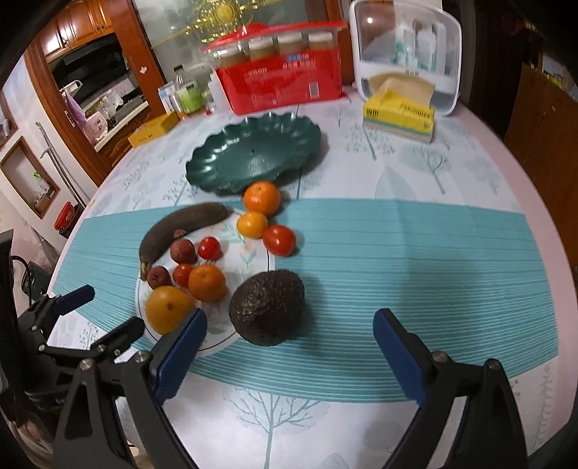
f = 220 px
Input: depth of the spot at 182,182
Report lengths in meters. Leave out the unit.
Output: 0.365
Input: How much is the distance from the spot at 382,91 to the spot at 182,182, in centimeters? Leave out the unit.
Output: 40.8
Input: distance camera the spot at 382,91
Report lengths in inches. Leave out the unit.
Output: 11.9
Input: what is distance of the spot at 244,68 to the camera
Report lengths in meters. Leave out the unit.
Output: 0.364
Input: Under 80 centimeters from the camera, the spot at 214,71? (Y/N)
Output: Y
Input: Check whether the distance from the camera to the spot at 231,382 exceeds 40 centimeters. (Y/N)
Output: N
